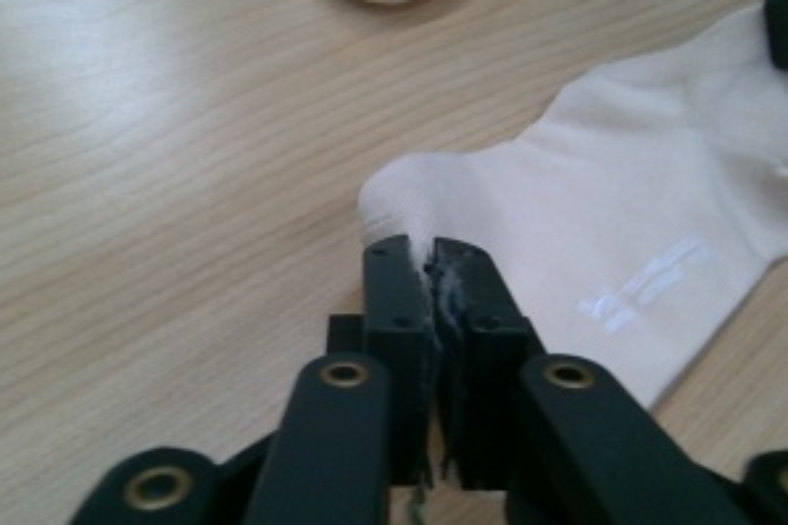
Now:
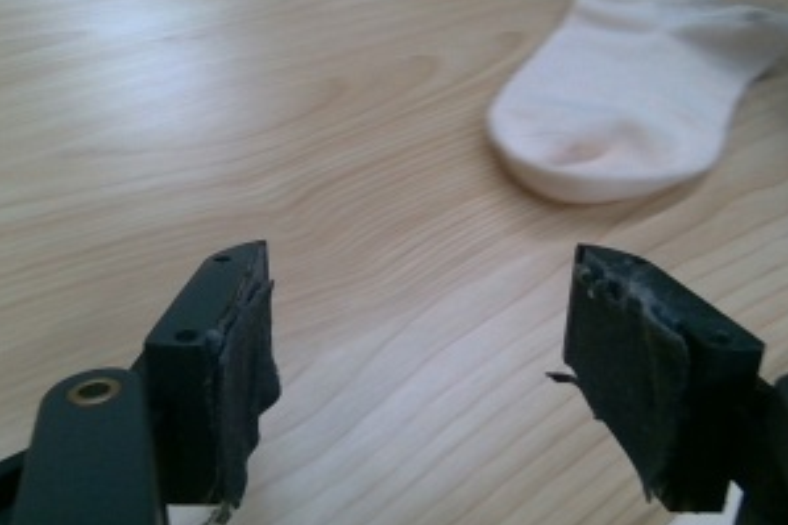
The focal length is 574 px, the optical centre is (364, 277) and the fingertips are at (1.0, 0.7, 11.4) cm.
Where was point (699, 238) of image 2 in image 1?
[482, 25]
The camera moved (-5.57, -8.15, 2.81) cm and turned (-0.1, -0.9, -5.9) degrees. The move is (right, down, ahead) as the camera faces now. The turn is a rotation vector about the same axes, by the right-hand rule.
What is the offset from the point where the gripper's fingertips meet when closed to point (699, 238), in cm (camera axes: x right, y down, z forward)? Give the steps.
Match in image 1: (482, 25)
Lens distortion: small
Corrected for the turn = (482, 25) rotated by (0.1, 0.9, 5.9) degrees = (517, 37)
Shift in y = 37 − 238 = -201 px
Pixels from centre = 37 − 277 = -240 px
Depth = (focal length × move down − pixels from centre × move ahead) / shift = (574 × (-8.15) − (-240) × 2.81) / (-201) = (-4678.1 − (-674.4)) / (-201) = -4003.7 / (-201) = 19.9 cm
Right of the camera = (x − centre x) × depth / focal length = (699 − 364) × 19.9 / 574 = 11.6 cm
Down from the camera = (y − centre y) × depth / focal length = (238 − 277) × 19.9 / 574 = -1.4 cm
Offset = (right, down, depth) − fingertips = (11.6, -1.4, 19.9) − (1.0, 0.7, 11.4) = (10.6, -2.1, 8.5) cm
Between the fingers? no
